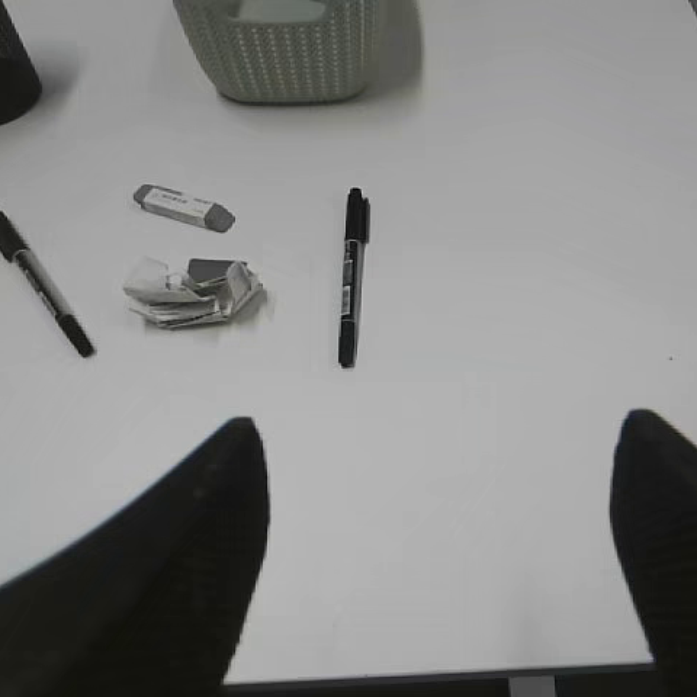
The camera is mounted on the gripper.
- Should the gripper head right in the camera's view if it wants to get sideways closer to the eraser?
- No.
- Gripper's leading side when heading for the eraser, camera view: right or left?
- Left.
